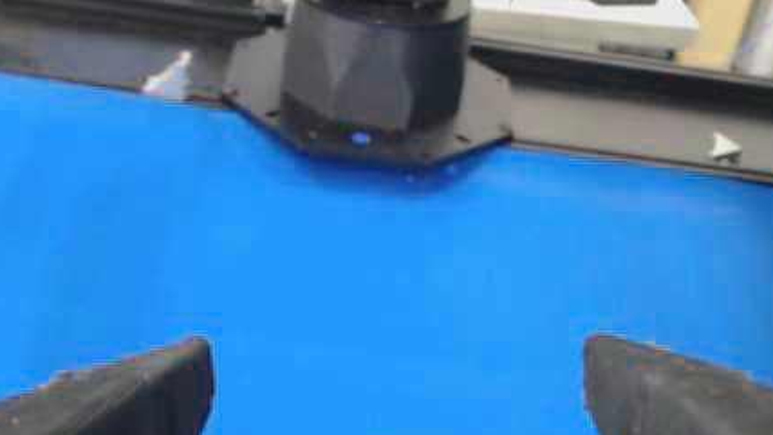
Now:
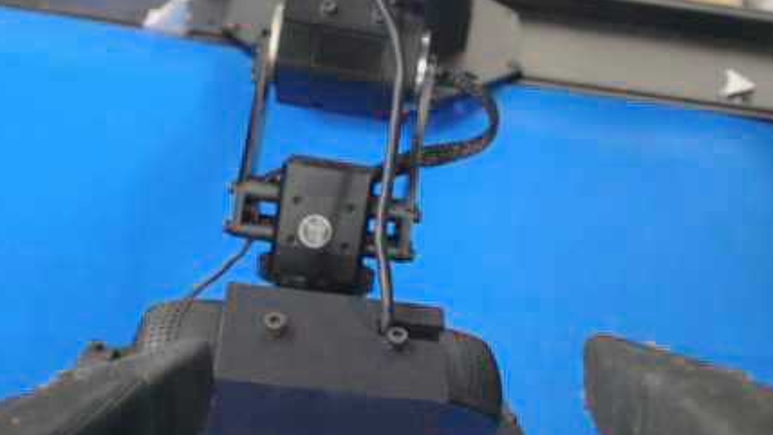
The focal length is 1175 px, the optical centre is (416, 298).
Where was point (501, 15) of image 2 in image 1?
[492, 79]
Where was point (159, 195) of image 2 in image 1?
[157, 256]
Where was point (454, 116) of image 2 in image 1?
[447, 176]
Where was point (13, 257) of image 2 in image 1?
[13, 316]
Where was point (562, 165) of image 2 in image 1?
[553, 225]
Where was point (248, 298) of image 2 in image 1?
moved
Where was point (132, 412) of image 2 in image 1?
on the gripper
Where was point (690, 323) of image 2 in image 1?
hidden
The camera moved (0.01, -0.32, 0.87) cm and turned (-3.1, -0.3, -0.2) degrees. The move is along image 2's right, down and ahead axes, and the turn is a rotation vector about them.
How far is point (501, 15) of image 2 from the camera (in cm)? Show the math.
Match in image 1: (492, 79)
Lens distortion: small
With the camera's turn undone = (492, 79) rotated by (3.1, 0.3, 0.2) degrees = (500, 13)
Disparity in y = 13 - 15 = -2 px, too small to triangulate
Estimated depth ~ 81.7 cm
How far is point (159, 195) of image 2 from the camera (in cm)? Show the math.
Match in image 1: (157, 256)
Lens distortion: small
With the camera's turn undone = (157, 256) rotated by (3.1, 0.3, 0.2) degrees = (163, 191)
Disparity in x = 163 - 159 = 4 px, too small to triangulate
Estimated depth ~ 63.5 cm
